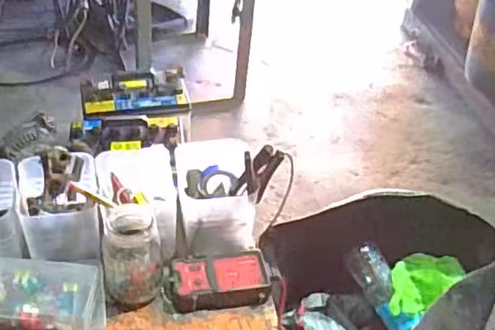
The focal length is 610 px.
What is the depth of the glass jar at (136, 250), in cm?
66.3
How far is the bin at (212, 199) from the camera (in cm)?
74.7
